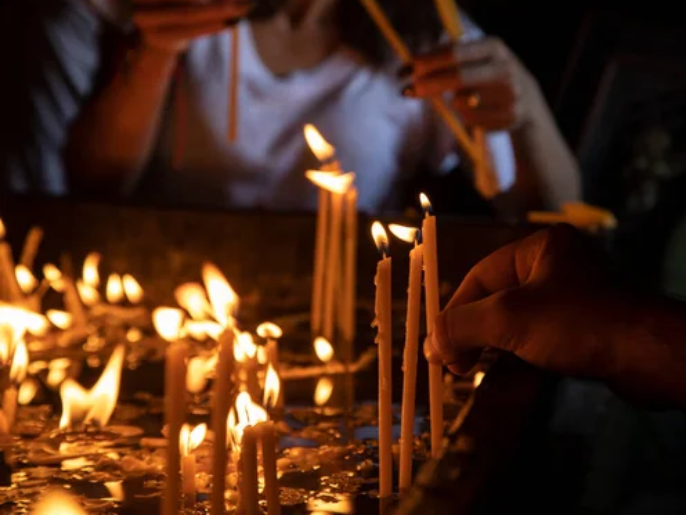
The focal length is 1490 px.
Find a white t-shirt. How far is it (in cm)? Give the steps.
Position in the image: (280, 137)
Endpoints: (172, 123), (509, 143)
Apparent size = sqrt((509 - 172)**2 + (143 - 123)**2) = 338 px
Physical size ~ 44.0 cm
Depth = focal length * physical size / apparent size = 1490 * 44.0 / 338 = 194.0 cm
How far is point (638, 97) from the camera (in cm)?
248.0
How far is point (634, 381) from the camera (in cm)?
84.5
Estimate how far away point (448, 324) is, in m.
0.822
